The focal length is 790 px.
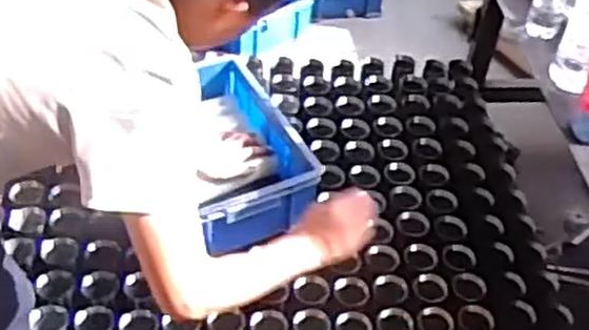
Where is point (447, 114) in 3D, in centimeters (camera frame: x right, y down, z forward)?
(37.2, -12.3, 188.9)

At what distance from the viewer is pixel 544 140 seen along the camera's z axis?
219.8 cm

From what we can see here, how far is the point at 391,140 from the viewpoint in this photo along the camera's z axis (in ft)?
5.889

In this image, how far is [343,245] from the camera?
1224 millimetres

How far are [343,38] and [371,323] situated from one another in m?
1.392

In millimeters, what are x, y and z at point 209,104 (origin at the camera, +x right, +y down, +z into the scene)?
(-186, -135, 1786)

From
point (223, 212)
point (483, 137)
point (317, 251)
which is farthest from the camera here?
point (483, 137)

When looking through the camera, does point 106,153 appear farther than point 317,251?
No

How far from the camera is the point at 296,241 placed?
3.878 feet

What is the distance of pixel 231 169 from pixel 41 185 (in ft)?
1.307

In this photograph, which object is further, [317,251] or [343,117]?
[343,117]

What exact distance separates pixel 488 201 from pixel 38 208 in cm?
92.7

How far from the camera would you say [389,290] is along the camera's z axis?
4.900ft

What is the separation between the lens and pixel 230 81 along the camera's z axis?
178.5 centimetres

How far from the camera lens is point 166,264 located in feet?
3.267

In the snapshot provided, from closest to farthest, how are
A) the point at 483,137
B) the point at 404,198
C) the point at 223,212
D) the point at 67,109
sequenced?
1. the point at 67,109
2. the point at 223,212
3. the point at 404,198
4. the point at 483,137

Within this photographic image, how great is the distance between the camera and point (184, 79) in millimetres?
981

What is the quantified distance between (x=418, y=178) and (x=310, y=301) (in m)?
0.409

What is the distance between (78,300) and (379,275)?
56.2 centimetres

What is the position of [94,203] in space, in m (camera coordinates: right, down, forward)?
(-0.228, 0.044, 0.928)

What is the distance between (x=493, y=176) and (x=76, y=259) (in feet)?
2.962

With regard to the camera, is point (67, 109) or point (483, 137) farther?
point (483, 137)

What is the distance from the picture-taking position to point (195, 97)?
39.46 inches
